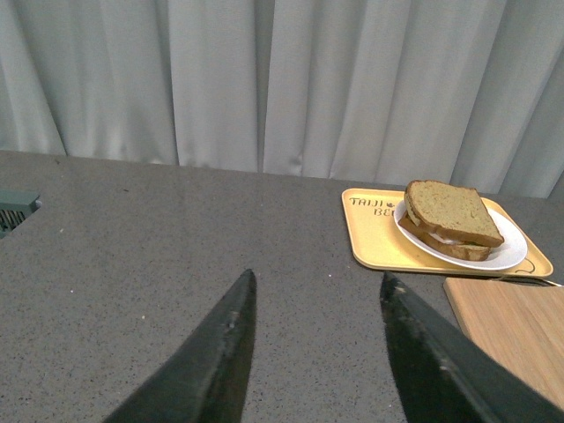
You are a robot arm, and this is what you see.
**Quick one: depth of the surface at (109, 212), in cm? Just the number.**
61.0

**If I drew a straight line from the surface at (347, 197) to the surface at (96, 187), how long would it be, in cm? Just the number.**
49.2

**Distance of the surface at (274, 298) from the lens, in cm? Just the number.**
46.3

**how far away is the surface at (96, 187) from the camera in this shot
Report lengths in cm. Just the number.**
68.2

